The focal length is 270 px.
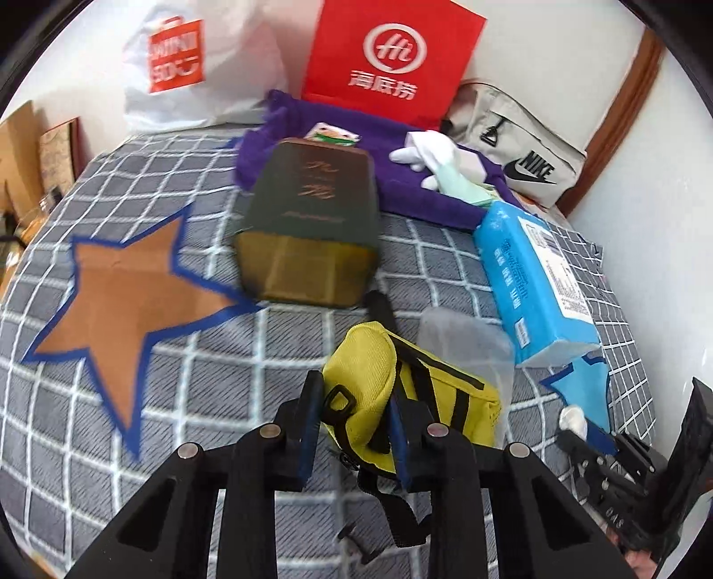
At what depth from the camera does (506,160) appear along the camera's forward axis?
37.5cm

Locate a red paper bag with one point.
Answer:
(387, 58)

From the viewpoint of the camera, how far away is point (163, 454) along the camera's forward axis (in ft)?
0.34

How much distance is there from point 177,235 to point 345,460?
198 mm

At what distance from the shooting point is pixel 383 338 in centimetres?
11.5

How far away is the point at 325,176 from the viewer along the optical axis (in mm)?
160

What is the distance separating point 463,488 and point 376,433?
5.4 cm

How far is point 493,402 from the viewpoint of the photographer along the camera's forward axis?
142 mm

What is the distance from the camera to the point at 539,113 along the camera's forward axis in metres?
0.32

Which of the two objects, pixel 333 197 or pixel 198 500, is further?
pixel 333 197

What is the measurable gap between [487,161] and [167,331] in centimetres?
47.6

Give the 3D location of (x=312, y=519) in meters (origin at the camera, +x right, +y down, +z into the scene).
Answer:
(-0.021, 0.109, 0.110)

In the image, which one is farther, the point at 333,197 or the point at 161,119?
the point at 161,119

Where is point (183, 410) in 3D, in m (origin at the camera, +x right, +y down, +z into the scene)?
(-0.091, 0.055, 0.121)

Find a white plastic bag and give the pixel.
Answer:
(195, 62)

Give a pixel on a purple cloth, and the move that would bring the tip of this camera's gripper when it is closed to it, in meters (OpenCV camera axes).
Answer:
(397, 185), offset (0.042, -0.147, 0.099)

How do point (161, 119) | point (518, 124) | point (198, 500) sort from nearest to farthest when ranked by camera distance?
point (198, 500) → point (161, 119) → point (518, 124)

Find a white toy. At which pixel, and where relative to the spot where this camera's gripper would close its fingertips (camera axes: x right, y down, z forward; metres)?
(427,156), offset (0.088, -0.214, 0.145)

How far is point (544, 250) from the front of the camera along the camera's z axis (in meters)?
0.21

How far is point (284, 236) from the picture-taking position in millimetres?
128

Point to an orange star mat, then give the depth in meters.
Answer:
(129, 293), 0.143 meters

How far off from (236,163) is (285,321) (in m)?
0.16

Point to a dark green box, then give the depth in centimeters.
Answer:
[311,222], 13.4 centimeters
